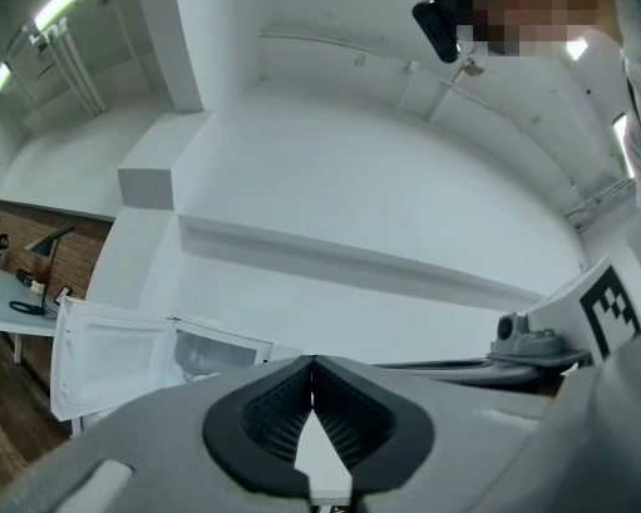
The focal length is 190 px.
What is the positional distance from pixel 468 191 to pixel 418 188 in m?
0.550

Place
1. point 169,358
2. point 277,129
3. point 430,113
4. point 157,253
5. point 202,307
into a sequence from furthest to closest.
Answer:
point 430,113 → point 277,129 → point 202,307 → point 157,253 → point 169,358

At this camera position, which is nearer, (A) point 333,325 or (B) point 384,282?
(A) point 333,325

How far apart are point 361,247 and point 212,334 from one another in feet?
2.329

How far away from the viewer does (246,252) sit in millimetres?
960

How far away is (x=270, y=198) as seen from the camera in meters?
0.919

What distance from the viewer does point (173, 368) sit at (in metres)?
0.486

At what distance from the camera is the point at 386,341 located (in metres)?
0.898

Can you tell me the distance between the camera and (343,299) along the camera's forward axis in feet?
3.109

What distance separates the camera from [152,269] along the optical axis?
0.681 m

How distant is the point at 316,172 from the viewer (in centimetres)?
103.2

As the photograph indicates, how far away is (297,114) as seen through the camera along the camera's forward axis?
1243 mm

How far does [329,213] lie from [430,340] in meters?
0.901

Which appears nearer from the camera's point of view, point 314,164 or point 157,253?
point 157,253

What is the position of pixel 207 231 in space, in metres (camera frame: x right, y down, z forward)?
(-0.620, -0.143, 0.949)

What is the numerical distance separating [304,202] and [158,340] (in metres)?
0.829

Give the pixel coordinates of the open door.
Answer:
(105, 354)

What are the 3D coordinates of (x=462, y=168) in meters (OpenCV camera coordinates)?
(1.221, -0.770, 1.349)
